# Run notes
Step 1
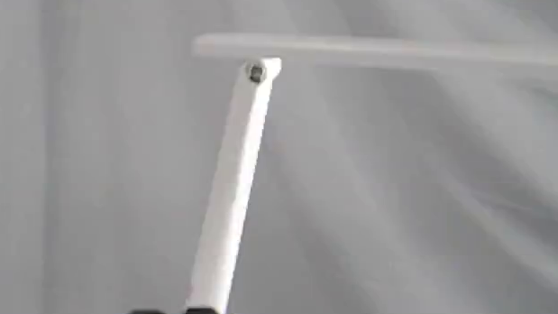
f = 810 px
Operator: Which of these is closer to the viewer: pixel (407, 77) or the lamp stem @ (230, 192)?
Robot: The nearer one is the lamp stem @ (230, 192).
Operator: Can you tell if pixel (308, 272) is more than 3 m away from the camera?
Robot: no
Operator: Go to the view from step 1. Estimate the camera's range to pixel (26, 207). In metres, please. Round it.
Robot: It's about 1.4 m away.
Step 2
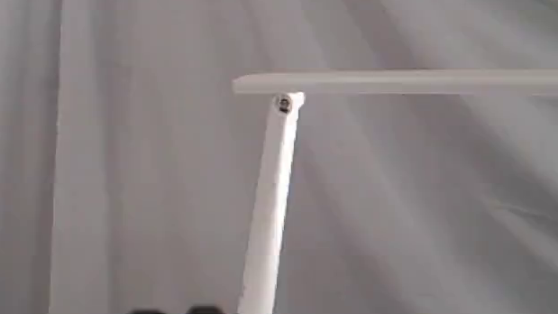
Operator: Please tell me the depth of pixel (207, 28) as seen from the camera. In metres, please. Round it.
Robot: 1.5 m or so.
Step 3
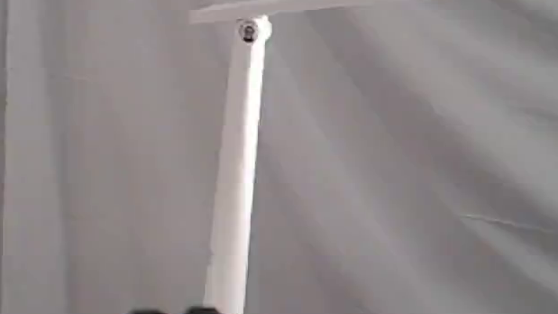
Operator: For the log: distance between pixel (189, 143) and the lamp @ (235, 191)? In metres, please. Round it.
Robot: About 0.9 m.
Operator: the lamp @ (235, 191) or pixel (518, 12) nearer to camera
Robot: The lamp @ (235, 191) sits closer.
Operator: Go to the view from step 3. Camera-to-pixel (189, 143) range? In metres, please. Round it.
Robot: It's about 1.5 m away.
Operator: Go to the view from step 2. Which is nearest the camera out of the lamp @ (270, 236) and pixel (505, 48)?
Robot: The lamp @ (270, 236) sits closer.
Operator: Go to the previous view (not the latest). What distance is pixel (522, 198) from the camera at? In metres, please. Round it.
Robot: It's about 1.7 m away.
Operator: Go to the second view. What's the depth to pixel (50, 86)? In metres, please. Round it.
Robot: It's 1.5 m away.
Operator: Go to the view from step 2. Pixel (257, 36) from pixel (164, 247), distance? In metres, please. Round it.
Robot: Looks like 0.5 m.
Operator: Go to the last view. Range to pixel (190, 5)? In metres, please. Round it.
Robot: It's about 1.4 m away.
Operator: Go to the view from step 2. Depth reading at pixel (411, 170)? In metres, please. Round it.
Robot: Pixel (411, 170) sits about 1.7 m away.
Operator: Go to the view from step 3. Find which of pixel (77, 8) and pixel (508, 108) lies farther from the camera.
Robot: The more distant is pixel (508, 108).
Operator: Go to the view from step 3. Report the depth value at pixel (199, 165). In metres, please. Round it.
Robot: Roughly 1.5 m.
